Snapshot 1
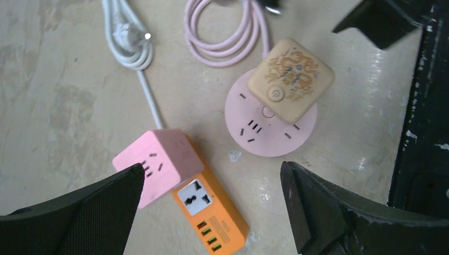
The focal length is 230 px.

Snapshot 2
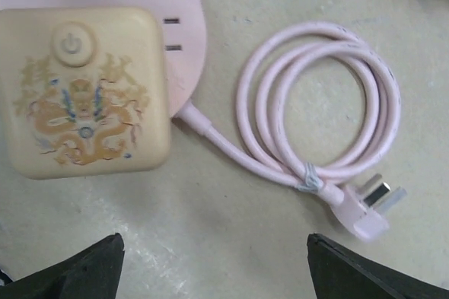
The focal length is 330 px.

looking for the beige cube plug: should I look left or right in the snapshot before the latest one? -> Right
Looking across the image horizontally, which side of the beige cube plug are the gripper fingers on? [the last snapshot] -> Right
